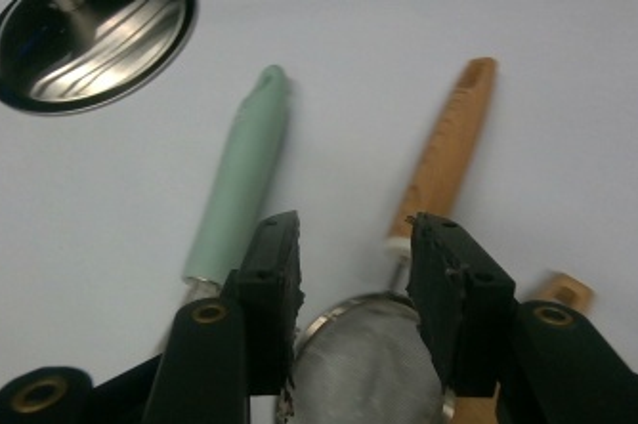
estimated width of the mint-green handle at (239, 180): 2.5 centimeters
farther one between the mint-green handle at (239, 180) and the small strainer at (369, 388): The mint-green handle
Euclidean the mint-green handle at (239, 180)–the small strainer at (369, 388): 10.3 centimeters
